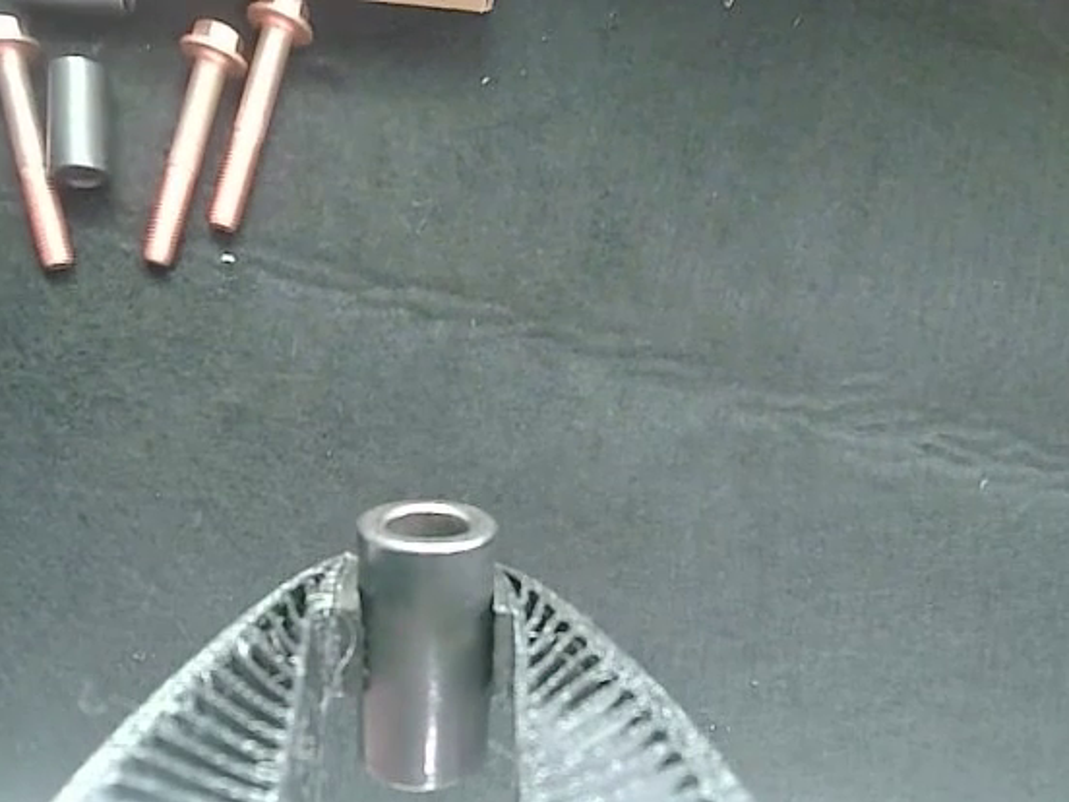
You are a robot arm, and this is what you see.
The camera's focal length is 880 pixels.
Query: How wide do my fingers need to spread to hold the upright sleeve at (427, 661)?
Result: 1.9 cm
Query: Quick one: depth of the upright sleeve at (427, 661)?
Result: 12.2 cm
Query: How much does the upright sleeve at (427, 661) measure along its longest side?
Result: 4.2 cm
